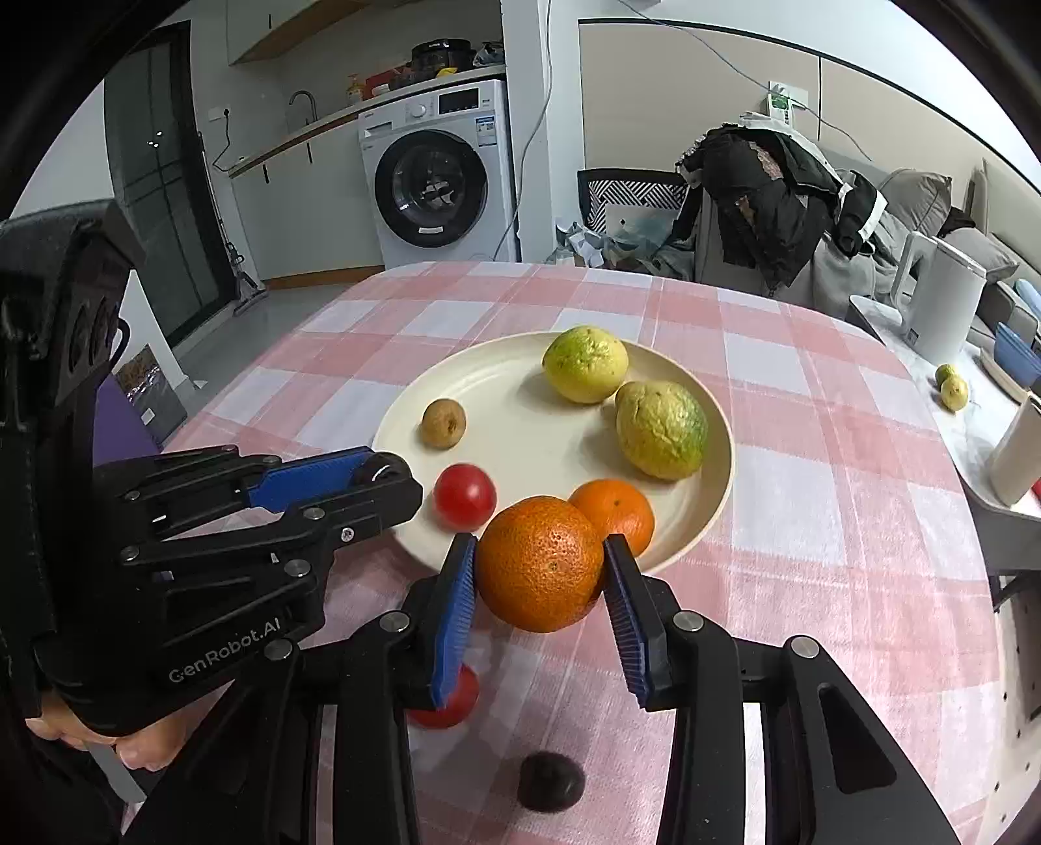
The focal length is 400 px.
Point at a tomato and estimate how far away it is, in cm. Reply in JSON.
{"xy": [464, 496], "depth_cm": 17.9}
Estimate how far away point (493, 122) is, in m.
0.970
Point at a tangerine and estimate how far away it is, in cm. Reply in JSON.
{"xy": [615, 514], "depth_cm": 16.0}
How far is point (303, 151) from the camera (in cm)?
121.8
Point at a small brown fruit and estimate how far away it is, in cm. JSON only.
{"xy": [444, 423], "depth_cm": 22.1}
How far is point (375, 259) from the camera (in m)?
1.602
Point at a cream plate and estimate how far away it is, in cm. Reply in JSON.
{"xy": [513, 442], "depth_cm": 23.6}
